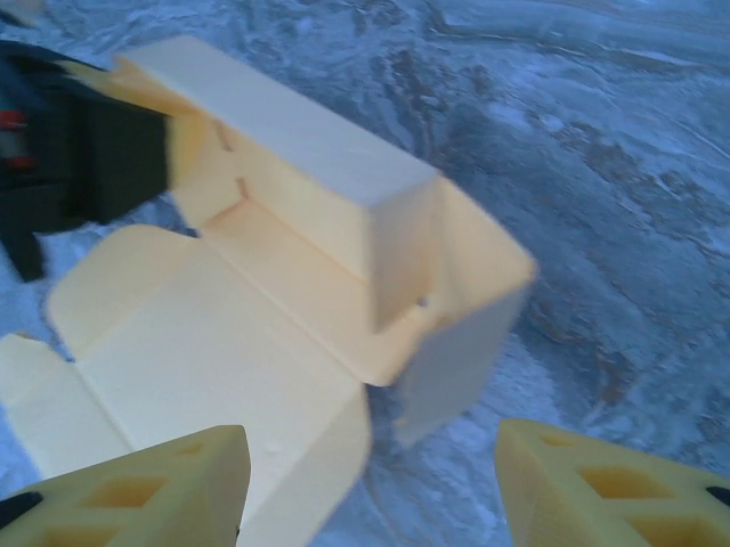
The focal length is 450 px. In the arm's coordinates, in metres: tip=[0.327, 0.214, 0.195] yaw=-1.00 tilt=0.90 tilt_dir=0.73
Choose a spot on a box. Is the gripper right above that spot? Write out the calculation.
Box: pixel (228, 342)
Where the gripper would land: (432, 468)
Offset right in the image ≈ -0.097 m
Offset up in the image ≈ 0.061 m
Image right, in the arm's axes = (cos(yaw), sin(yaw)) = (cos(-1.00), sin(-1.00)) = (0.540, -0.841)
Image up, in the arm's axes = (-sin(yaw), cos(yaw)) = (0.841, 0.540)
Move = offset right × image right + offset up × image up = -0.097 × (0.540, -0.841) + 0.061 × (0.841, 0.540) = (-0.001, 0.115) m
New position = tip + move = (0.327, 0.214) + (-0.001, 0.115) = (0.326, 0.329) m
Length of the move = √((-0.001)² + 0.115²) = 0.115 m
Lined up (within 0.02 m)? 0.115 ≥ 0.02, so no
